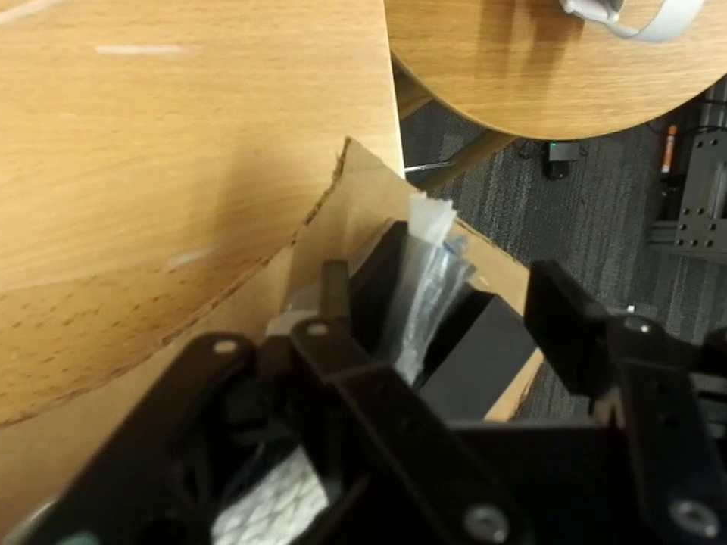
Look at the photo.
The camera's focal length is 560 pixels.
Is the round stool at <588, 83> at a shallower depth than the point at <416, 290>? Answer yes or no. no
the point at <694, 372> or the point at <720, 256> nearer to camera point at <694, 372>
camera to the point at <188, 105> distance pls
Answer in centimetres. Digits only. 22.0
